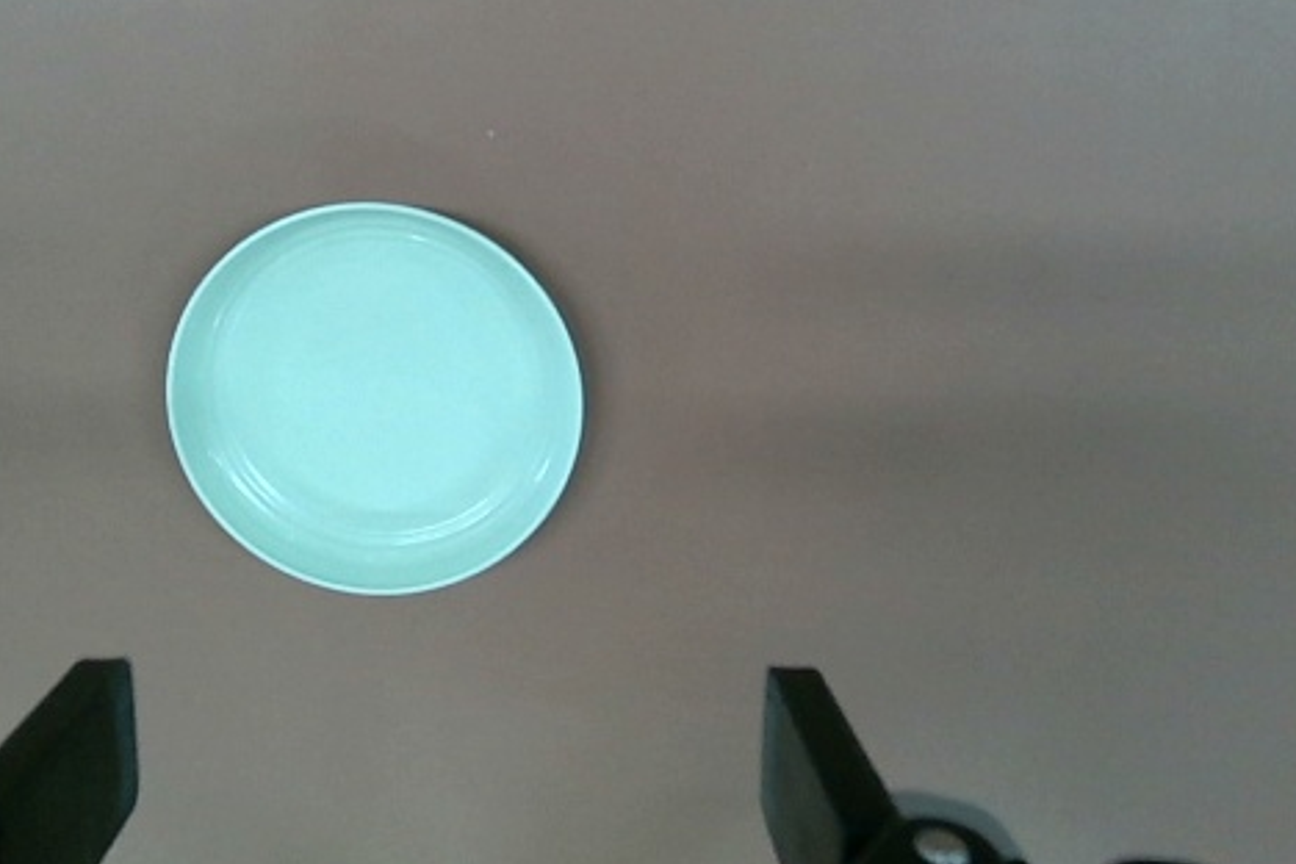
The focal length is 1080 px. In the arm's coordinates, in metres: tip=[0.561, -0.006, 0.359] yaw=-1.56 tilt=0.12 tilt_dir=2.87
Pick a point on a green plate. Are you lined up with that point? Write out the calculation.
Green plate: at (375, 436)
Going straight down, the gripper lands at: (523, 260)
Offset right in the picture ≈ -0.076 m
Offset up in the picture ≈ -0.092 m
Picture right, in the arm's axes = (cos(yaw), sin(yaw)) = (cos(-1.56), sin(-1.56)) = (0.011, -1.000)
Picture up, in the arm's axes = (-sin(yaw), cos(yaw)) = (1.000, 0.011)
Move = offset right · picture right + offset up · picture up = -0.076 · (0.011, -1.000) + (-0.092) · (1.000, 0.011) = (-0.093, 0.075) m
New position = tip + move = (0.561, -0.006) + (-0.093, 0.075) = (0.468, 0.069) m
Length of the move = √((-0.093)² + 0.075²) = 0.119 m
Lined up (within 0.02 m)? 0.119 ≥ 0.02, so no
